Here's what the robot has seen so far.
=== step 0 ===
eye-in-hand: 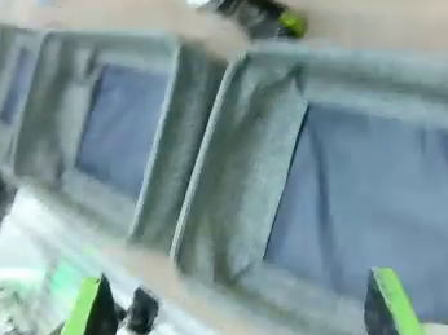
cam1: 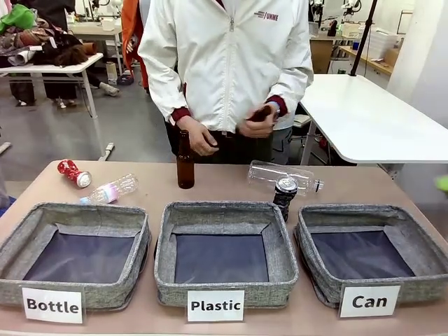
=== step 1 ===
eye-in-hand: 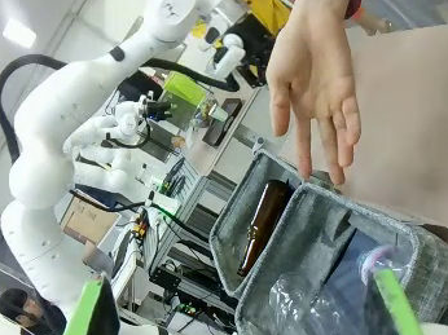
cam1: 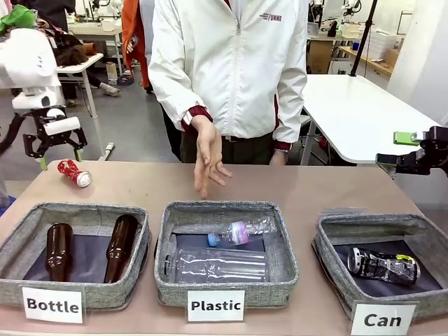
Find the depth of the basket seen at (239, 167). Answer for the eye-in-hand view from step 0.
Approximately 17.4 in.
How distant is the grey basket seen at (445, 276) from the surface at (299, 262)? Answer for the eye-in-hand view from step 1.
11.7 in
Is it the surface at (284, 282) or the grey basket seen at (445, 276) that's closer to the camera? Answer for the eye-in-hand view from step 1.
The grey basket seen at (445, 276), by the look of it.
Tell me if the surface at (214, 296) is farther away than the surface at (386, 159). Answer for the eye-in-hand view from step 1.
Yes.
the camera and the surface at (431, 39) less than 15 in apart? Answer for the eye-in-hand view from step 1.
No.
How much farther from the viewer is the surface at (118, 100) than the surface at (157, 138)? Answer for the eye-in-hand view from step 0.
Depth difference is 7.5 in.
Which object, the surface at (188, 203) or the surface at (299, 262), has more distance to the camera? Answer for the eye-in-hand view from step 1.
the surface at (188, 203)
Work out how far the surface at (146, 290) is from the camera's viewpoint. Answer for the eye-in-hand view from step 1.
It's about 97.9 in away.
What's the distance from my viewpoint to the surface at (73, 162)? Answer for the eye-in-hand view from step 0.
Estimated at 25.8 in.
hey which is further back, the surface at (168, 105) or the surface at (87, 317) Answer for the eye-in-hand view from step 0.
The farther one is the surface at (168, 105).
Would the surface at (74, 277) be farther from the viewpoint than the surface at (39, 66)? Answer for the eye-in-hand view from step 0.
Yes.
